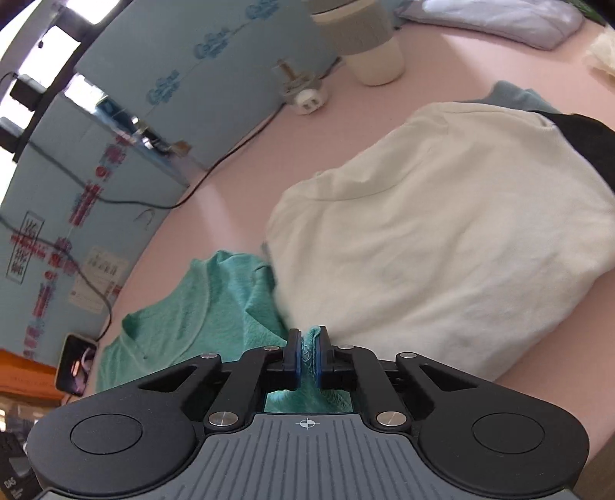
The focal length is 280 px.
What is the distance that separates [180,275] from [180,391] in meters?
0.33

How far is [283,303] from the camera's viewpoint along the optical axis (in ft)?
0.66

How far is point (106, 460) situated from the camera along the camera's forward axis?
0.04 meters

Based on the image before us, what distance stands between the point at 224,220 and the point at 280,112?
192mm

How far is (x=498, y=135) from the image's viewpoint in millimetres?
148

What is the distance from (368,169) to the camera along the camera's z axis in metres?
0.20

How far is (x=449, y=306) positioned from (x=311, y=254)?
0.331 feet

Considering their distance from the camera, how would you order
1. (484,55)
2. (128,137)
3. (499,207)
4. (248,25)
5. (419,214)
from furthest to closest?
1. (128,137)
2. (248,25)
3. (484,55)
4. (419,214)
5. (499,207)

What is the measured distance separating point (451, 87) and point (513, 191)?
0.20m

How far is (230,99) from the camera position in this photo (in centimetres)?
35.9

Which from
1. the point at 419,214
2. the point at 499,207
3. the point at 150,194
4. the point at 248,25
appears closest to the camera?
the point at 499,207

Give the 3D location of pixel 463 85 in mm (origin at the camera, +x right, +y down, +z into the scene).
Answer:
(172, -199, 238)

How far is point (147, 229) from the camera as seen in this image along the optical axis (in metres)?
0.43

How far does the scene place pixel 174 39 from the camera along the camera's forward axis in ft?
0.84

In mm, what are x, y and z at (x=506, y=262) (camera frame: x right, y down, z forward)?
(101, -1, 122)

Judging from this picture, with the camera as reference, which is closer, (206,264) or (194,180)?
(206,264)

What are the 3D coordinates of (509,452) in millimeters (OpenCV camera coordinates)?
(41, 38, 38)

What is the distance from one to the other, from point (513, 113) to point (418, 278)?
0.14 m

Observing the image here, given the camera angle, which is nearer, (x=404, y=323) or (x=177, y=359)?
(x=404, y=323)

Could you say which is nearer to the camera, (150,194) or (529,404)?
(529,404)

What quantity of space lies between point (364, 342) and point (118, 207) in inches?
16.59

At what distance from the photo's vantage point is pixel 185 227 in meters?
0.40

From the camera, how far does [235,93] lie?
1.167 feet
